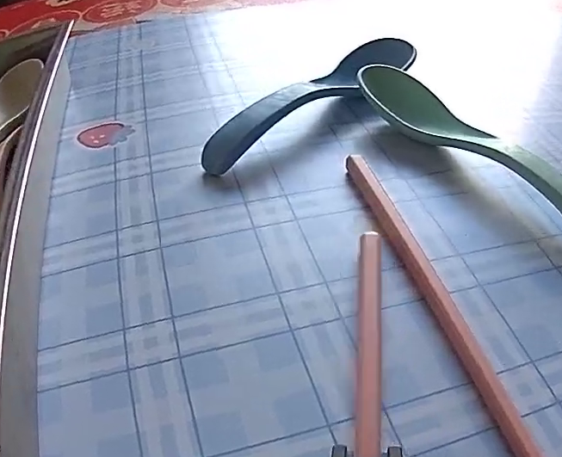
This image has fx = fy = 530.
Camera distance of the point at 52,219, in centimetres? Round it. Write numbers in words.
twenty-one centimetres
distance from camera to the point at 522,268, in centimetres? Round it. Write numbers in words.
eighteen centimetres
Given 5 centimetres, is the point at 191,451 nearer the camera than that? Return a boolean.
false
How far back from the lens is the point at 303,52, in centimetres? Round it. Write numbers in words.
thirty-three centimetres
Give me the range from the camera to the point at 116,373. (Unit: centimetres) Round it. Write numbers in words.
fifteen centimetres
Which is closer: the point at 113,74, the point at 273,167?
the point at 273,167
Not the pixel distance, the real one: how far is the point at 52,219 from the point at 273,167, in centimetres? Round it. Write numbers in words.
ten centimetres
Find the real distance, not the image one, between the point at 113,74 and the point at 191,451. (Unit: centimetres) Round it. Write numbers in words.
twenty-six centimetres
